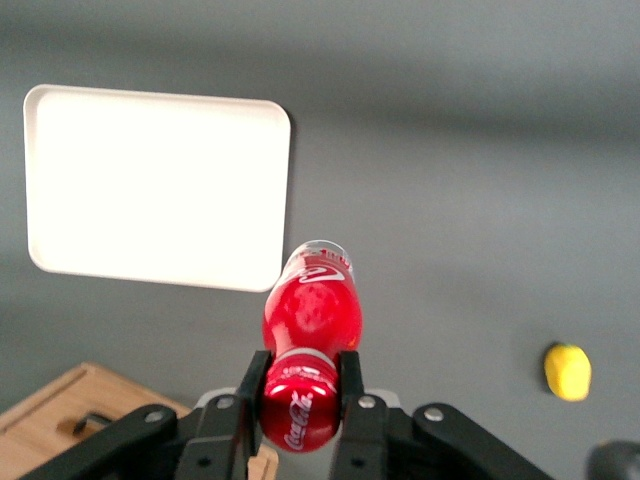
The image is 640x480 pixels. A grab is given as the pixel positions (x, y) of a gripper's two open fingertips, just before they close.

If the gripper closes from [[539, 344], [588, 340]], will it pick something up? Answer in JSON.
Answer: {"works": false, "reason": "slips"}

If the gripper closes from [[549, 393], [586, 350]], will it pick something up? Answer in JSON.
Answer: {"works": true}

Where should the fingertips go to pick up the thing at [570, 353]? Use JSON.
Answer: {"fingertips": [[533, 367], [593, 368]]}

